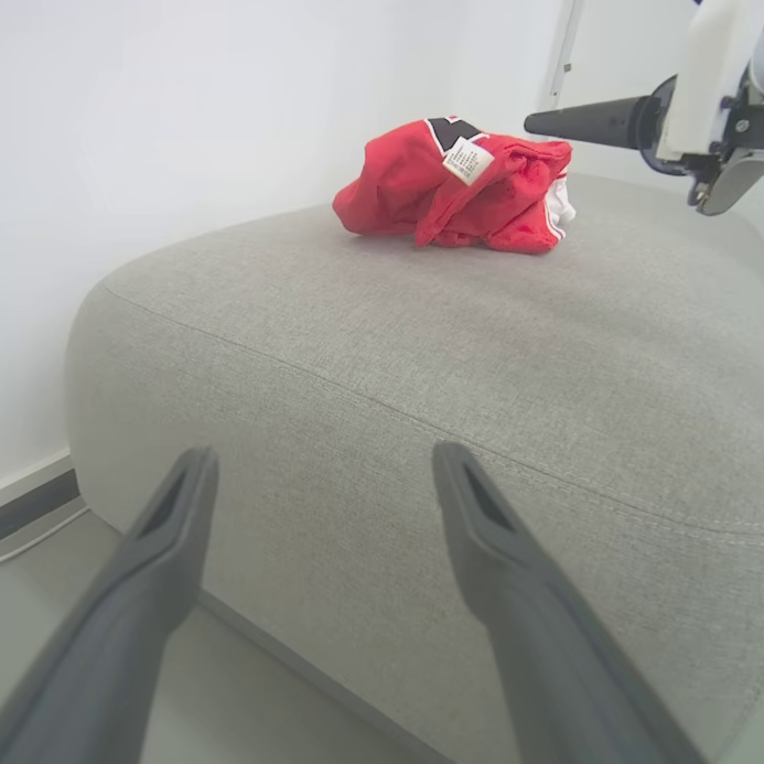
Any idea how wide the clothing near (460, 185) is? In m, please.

Approximately 0.097 m.

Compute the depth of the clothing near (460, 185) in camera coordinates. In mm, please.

Approximately 412 mm.

